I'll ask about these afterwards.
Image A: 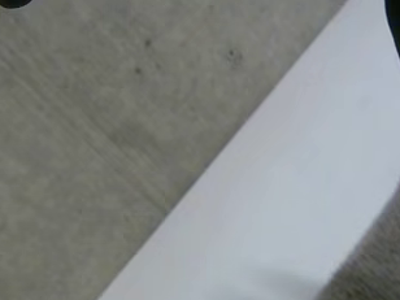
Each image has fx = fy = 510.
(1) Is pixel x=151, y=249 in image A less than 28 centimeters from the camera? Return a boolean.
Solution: False
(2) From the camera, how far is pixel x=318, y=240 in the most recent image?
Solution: Approx. 34.4 centimeters.
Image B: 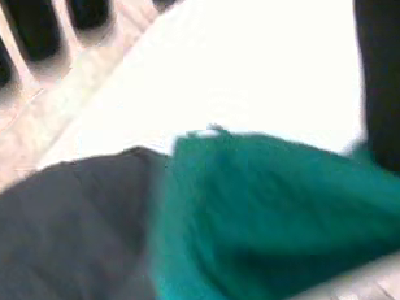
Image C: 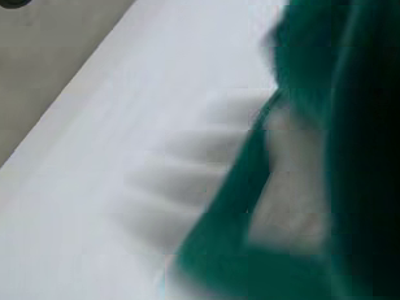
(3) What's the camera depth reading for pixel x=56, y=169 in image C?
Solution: Approx. 40.5 centimeters.
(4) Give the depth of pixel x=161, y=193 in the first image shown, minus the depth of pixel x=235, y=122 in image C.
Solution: 39.8 centimeters.
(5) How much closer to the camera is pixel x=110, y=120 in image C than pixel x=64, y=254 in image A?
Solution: 20.9 centimeters.
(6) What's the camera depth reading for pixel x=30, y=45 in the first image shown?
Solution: Approx. 59.3 centimeters.
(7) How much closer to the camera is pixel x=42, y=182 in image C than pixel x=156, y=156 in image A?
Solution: 23.7 centimeters.
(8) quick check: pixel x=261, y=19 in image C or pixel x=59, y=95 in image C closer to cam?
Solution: Pixel x=261, y=19 in image C.
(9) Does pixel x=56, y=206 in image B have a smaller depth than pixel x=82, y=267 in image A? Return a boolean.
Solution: True
